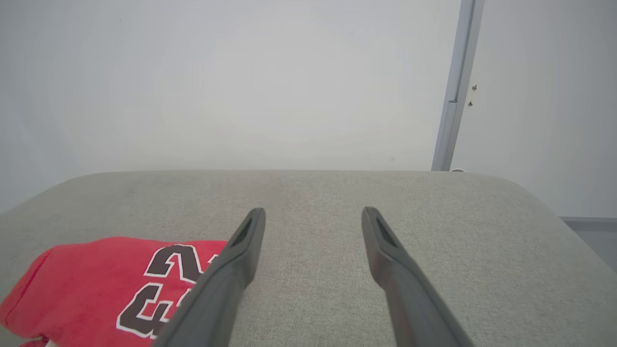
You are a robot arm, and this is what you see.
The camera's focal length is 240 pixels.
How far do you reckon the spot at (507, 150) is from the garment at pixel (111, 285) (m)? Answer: 0.856 m
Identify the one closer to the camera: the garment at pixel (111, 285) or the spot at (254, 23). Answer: The garment at pixel (111, 285)
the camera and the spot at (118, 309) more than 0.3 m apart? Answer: Nope
